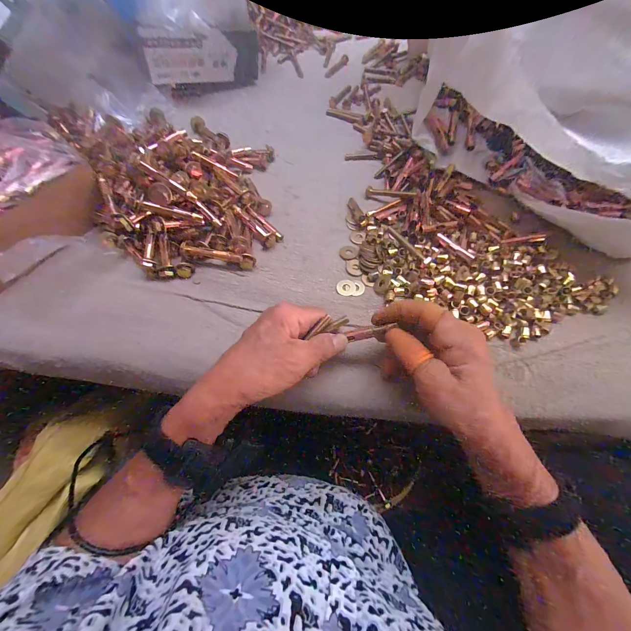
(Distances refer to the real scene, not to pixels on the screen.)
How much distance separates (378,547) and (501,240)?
0.347 m

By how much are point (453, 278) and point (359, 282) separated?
98mm

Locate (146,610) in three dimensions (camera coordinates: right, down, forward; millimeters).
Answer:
(-103, 180, 171)

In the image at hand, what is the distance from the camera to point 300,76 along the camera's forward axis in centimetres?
47.7

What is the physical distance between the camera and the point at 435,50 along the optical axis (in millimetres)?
302

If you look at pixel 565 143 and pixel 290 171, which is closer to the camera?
pixel 565 143

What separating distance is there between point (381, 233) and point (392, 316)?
14.7cm

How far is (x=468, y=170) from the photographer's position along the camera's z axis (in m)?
0.367

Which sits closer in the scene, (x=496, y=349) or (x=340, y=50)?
(x=496, y=349)

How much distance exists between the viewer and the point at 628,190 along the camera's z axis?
0.780ft

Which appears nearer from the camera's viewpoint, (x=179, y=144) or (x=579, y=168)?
(x=579, y=168)

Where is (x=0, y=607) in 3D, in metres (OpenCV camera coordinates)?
(-0.170, 0.158, 0.152)

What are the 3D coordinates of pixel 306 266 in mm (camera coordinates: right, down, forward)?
(-10, -55, 318)

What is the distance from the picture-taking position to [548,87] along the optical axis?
0.287 metres

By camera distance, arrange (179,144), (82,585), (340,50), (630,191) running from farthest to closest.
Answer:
1. (340,50)
2. (179,144)
3. (630,191)
4. (82,585)

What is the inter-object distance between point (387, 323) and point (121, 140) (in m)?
0.379

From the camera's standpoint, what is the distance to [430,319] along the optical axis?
0.207 metres

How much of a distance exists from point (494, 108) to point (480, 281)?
164mm

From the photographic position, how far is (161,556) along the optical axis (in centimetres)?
20.8

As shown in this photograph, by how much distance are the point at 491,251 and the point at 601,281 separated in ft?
0.389

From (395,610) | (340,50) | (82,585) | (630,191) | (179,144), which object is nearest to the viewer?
(82,585)

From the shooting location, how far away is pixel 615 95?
0.877 ft

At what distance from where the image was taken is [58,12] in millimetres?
350
